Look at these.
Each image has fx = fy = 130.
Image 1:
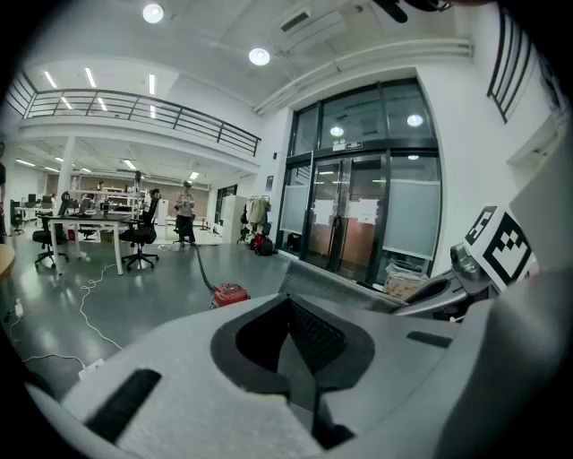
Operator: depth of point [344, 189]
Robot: 2.67 m
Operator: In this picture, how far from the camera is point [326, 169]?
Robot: 2.96 m
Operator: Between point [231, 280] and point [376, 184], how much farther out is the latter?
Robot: 0.33 m
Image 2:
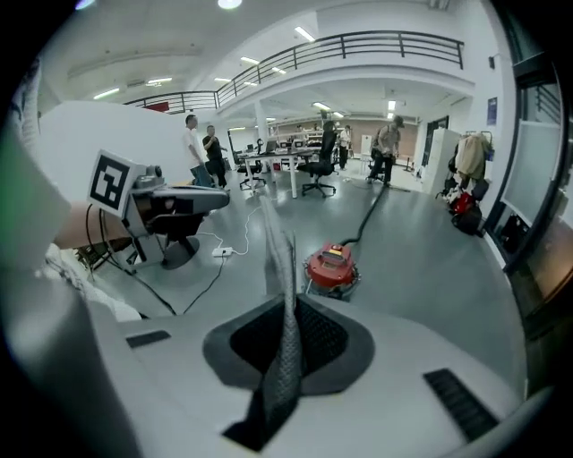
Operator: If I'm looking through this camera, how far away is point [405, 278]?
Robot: 0.91 m
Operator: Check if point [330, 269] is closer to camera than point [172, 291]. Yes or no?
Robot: yes
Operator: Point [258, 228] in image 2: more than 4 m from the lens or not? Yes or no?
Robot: no
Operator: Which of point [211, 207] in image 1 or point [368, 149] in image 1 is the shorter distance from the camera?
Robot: point [368, 149] in image 1
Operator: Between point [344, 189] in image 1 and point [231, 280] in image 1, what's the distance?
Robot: 2.72 m
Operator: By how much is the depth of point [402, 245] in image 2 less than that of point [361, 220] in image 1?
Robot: 1.20 m
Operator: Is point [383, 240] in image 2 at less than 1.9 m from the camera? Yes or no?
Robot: yes
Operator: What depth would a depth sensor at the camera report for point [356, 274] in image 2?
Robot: 0.65 m
